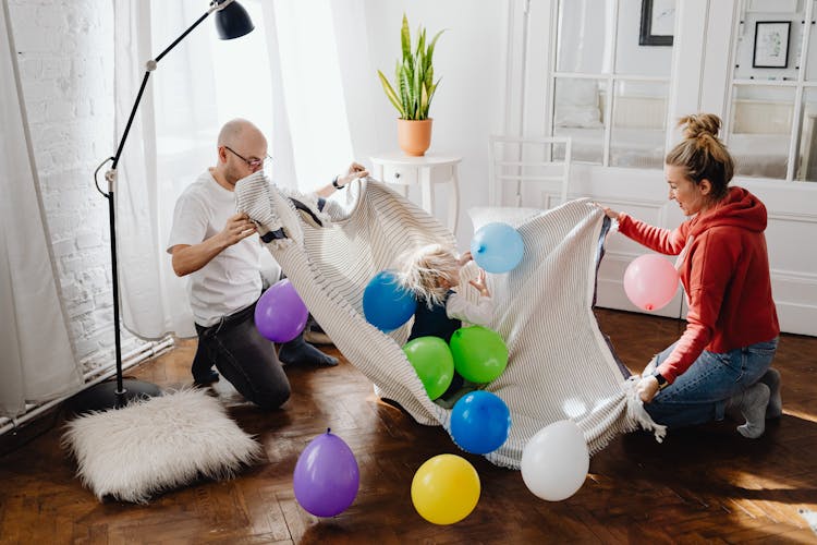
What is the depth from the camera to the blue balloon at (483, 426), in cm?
248.6
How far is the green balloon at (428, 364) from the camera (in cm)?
266.8
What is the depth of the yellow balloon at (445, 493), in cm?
224.4
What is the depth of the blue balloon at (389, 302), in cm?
272.5
